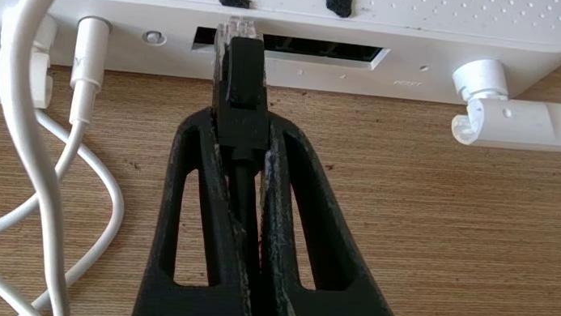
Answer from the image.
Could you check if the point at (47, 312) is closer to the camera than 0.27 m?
Yep
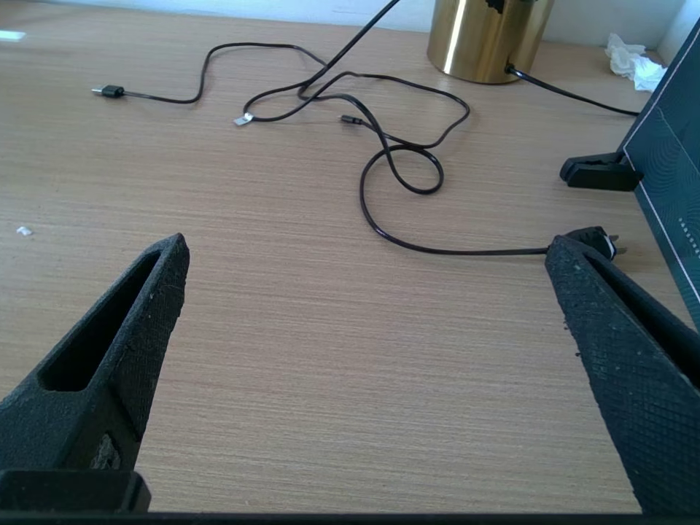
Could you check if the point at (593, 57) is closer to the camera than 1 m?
Yep
